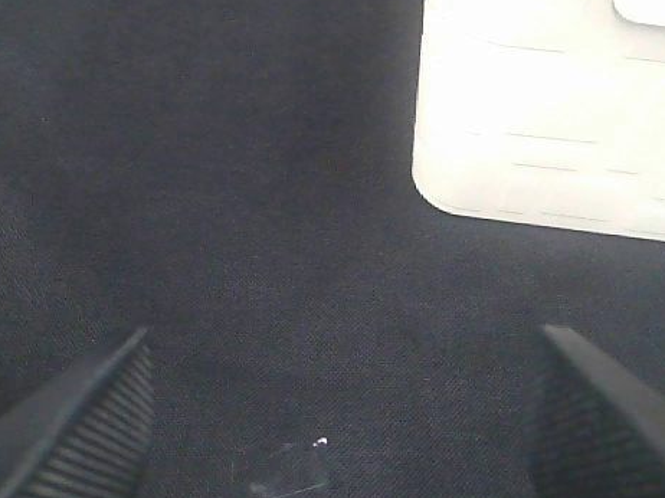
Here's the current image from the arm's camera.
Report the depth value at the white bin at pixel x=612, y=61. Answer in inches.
12.3

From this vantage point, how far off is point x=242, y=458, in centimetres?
35.2

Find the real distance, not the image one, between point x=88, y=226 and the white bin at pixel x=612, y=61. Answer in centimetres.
29.5

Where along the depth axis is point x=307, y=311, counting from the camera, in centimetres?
39.7

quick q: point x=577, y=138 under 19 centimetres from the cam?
No.

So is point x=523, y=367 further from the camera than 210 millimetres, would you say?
Yes.

